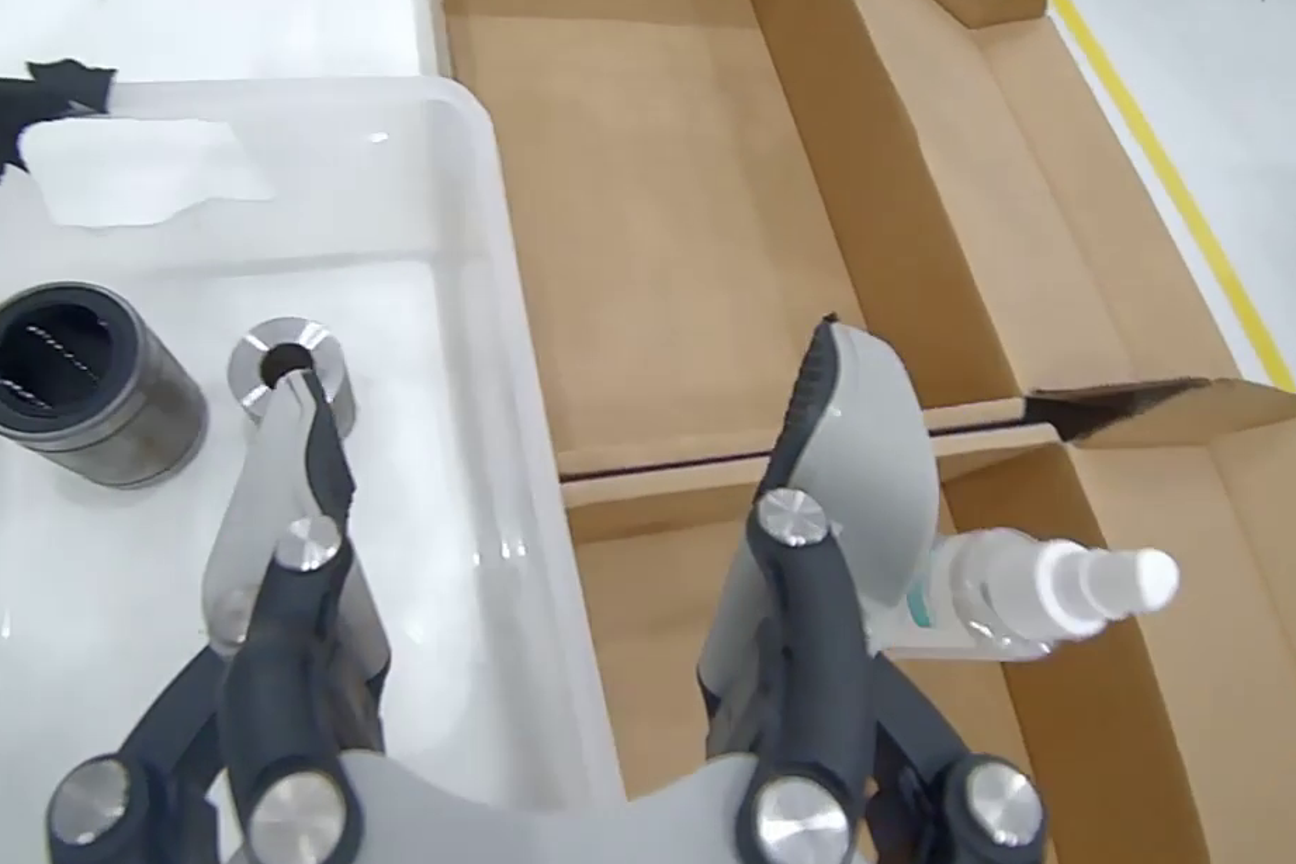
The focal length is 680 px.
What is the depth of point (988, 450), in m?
0.256
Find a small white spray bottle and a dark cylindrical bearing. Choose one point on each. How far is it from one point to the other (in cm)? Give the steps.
Small white spray bottle: pixel (993, 594), depth ≈ 19.4 cm
Dark cylindrical bearing: pixel (69, 374), depth ≈ 22.8 cm
Difference in the image plane ≈ 30.6 cm
Depth difference = 22.8 - 19.4 = 3.4 cm
Distance = √(difference in the image plane² + depth difference²) = √(30.6² + 3.4²) = 30.8 cm
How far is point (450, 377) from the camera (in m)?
0.294
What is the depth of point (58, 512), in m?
0.246
